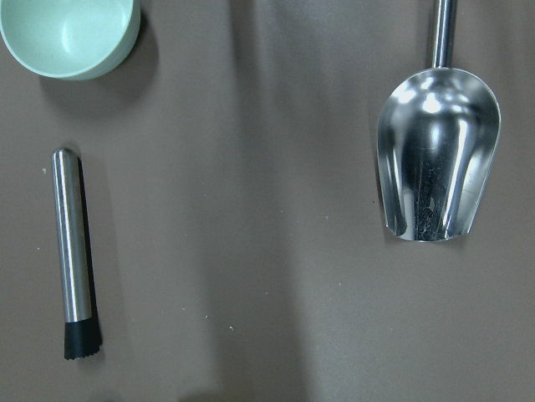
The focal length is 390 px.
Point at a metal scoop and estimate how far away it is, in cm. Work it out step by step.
Pixel: (435, 160)
Endpoints: (380, 116), (499, 125)
Span in the image = sqrt((499 - 380)^2 + (125 - 116)^2) = 119 px
Physical span: about 9.3 cm
Depth = focal length * physical span / span in the image = 390 * 9.3 / 119 = 30.5 cm
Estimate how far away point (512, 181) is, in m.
0.34
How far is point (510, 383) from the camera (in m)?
0.34
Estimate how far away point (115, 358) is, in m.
0.39
